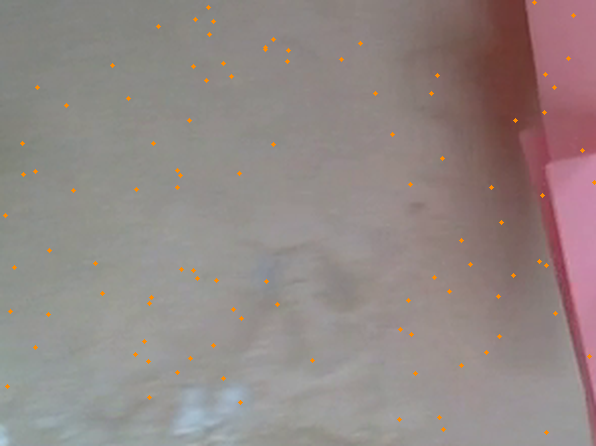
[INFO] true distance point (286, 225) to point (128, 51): 49 millimetres
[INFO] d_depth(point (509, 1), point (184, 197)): 35 millimetres
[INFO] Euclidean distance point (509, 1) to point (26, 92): 120 millimetres
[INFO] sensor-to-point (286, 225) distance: 176 millimetres
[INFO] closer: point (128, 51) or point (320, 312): Point (128, 51)
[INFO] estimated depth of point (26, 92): 147 millimetres
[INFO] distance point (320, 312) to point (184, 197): 42 millimetres
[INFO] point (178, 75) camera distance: 160 millimetres
